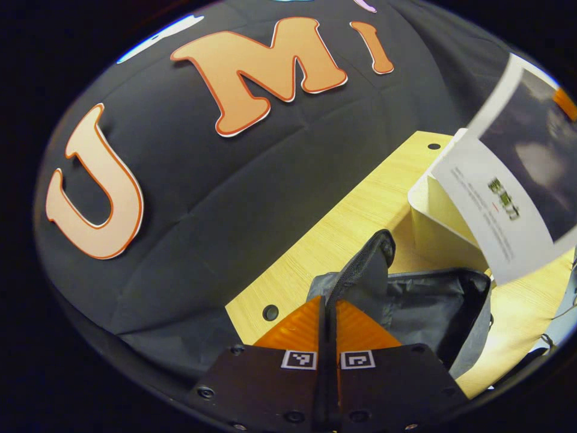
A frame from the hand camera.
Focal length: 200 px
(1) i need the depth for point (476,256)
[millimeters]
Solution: 187
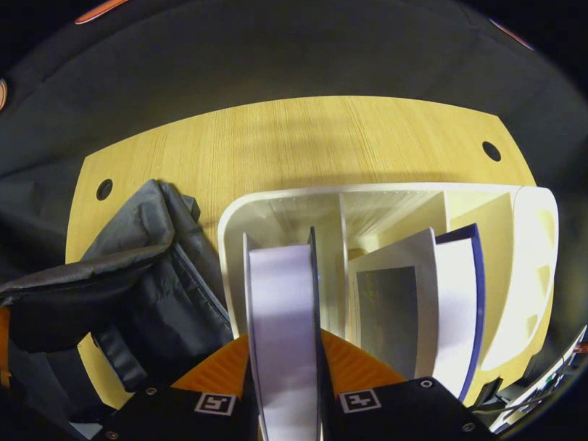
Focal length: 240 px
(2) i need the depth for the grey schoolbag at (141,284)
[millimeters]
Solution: 276
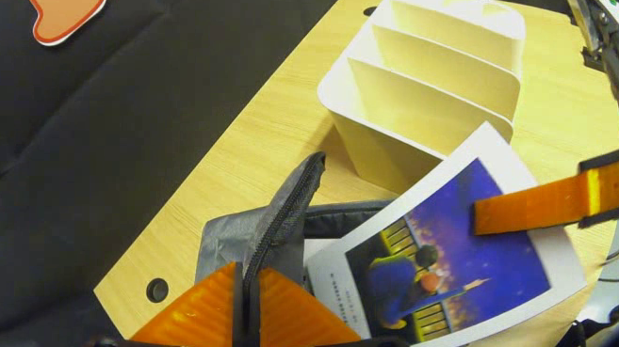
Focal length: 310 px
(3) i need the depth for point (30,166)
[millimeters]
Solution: 288
